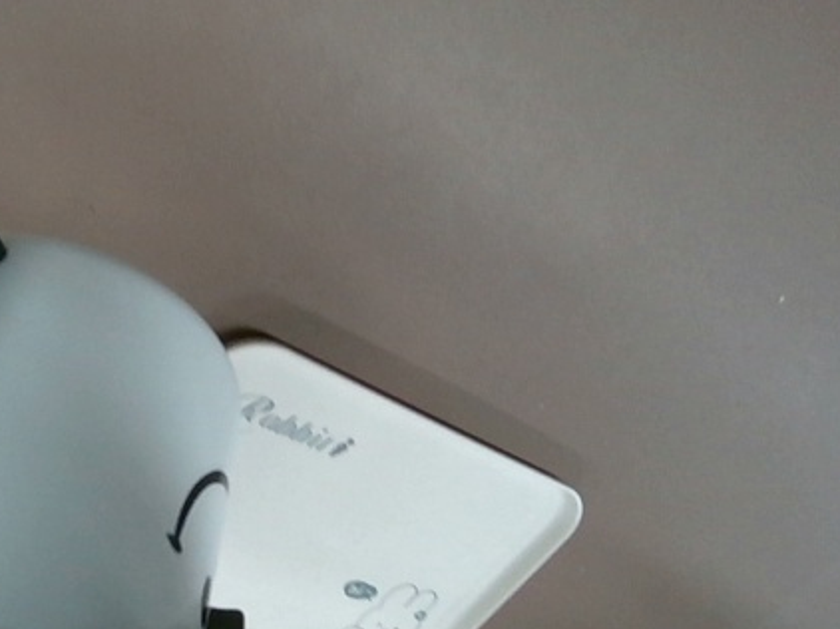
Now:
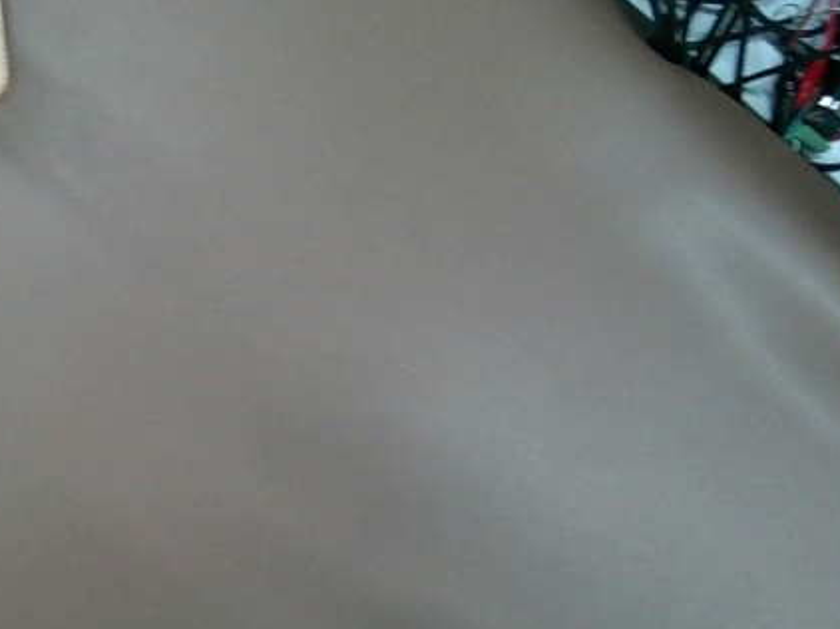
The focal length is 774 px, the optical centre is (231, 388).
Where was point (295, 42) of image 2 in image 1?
out of view
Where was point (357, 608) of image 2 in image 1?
[121, 207]
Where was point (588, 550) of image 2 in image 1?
[462, 99]
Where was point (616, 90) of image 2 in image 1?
out of view
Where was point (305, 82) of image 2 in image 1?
out of view
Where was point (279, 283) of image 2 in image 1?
out of view
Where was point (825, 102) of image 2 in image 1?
out of view
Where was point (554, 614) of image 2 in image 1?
[410, 200]
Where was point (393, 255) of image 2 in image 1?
out of view
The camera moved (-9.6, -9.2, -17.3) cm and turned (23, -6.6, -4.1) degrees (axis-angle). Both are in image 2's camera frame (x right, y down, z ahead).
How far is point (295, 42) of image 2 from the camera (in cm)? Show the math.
In image 1: out of view, so can't triangulate
Estimated depth ≈ 47.9 cm
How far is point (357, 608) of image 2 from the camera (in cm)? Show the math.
In image 1: (121, 207)
Lens distortion: small
With the camera's turn undone = (121, 207) rotated by (-23, 6.6, 4.1) degrees = (215, 518)
Shift in x = 215 - 357 = -142 px
Pixels from centre = 215 - 231 = -16 px
Depth = (focal length · move right - pixels from centre · move ahead) / shift = (774 · (-9.6) - (-16) · (-17.3)) / (-142) = (-7430.4 - 276.8) / (-142) = -7707.2 / (-142) = 54.3 cm
